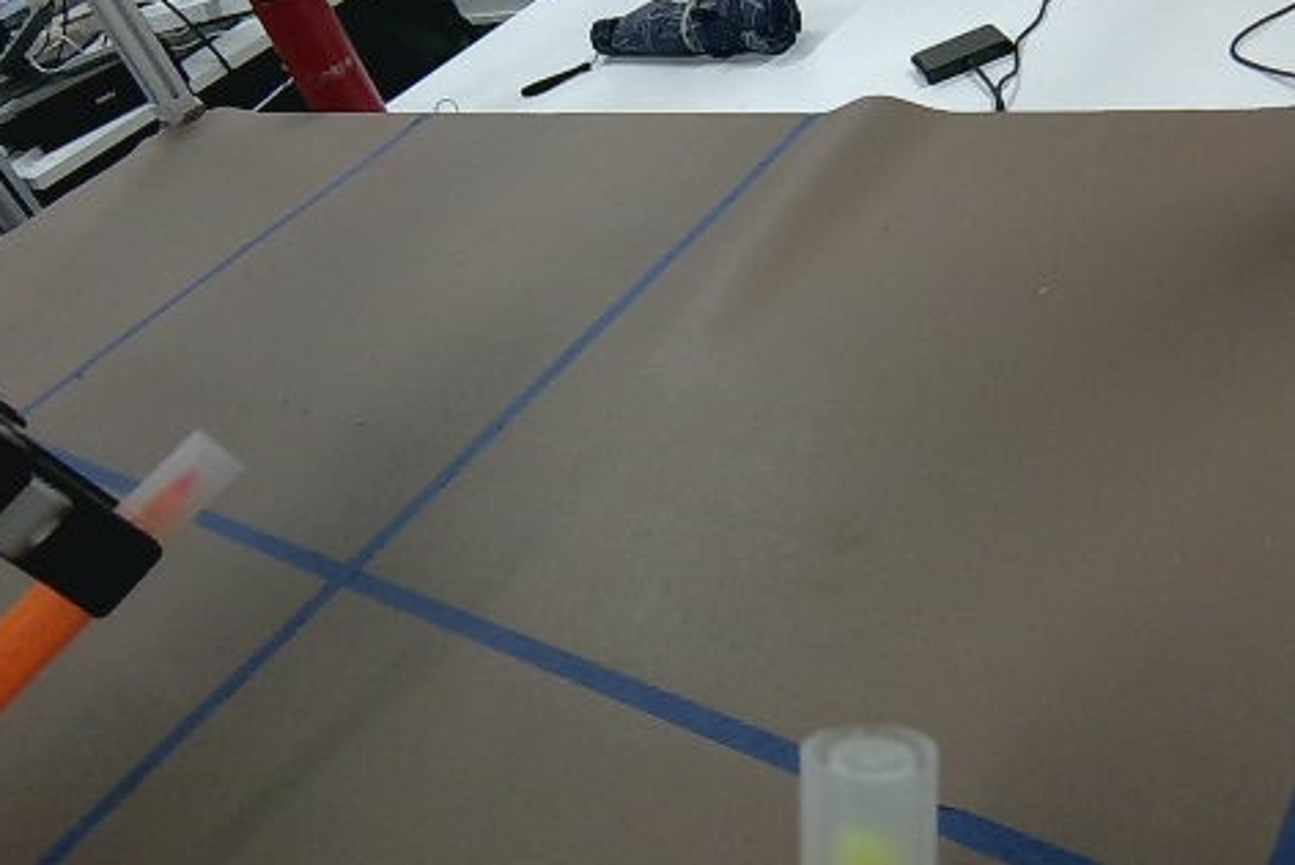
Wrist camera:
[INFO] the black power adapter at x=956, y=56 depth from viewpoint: 101.7 cm.
